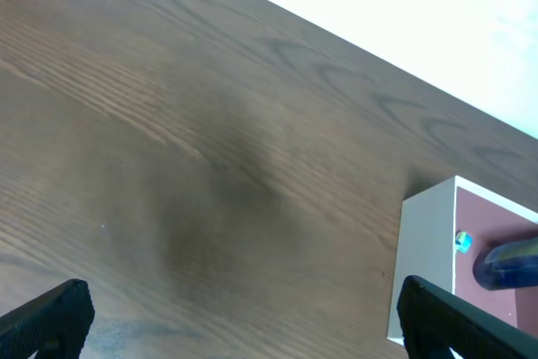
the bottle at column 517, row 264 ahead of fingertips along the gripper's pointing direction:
21.9 centimetres
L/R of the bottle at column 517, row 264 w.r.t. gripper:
Right
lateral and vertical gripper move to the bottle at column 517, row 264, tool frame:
32.2 centimetres right; 17.8 centimetres down
